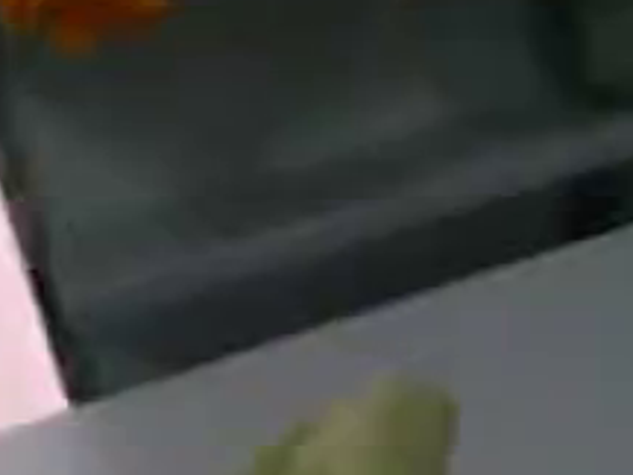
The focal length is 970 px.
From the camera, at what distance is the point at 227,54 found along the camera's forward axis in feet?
4.966

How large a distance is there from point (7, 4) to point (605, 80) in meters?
1.005

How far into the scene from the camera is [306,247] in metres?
1.199

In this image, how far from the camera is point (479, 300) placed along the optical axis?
0.642 m

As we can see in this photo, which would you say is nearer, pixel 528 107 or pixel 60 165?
pixel 60 165

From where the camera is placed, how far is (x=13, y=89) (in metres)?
1.422

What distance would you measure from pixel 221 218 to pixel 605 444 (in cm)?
96.8

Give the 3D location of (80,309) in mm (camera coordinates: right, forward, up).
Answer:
(-276, 1129, -85)

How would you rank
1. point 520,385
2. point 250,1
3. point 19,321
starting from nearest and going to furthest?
point 520,385, point 250,1, point 19,321

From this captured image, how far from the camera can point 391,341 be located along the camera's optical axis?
60.7cm

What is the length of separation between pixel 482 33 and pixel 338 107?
27.8 centimetres

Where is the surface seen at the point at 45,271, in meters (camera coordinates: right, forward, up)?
(-0.284, 1.018, -0.037)

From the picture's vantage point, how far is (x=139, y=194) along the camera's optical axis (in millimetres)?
1502

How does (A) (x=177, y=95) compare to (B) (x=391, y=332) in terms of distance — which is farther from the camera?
(A) (x=177, y=95)

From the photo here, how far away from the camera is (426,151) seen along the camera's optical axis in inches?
58.50

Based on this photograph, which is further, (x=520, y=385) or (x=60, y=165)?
(x=60, y=165)

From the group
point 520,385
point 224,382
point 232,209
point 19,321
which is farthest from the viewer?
point 19,321

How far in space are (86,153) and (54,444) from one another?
95.2 cm

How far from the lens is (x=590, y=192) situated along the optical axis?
1707 mm

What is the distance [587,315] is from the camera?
0.578m

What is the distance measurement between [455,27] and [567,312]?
111.1 cm

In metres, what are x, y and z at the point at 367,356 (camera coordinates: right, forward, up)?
(0.032, 0.592, -0.074)

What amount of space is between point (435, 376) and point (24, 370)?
129.0 cm
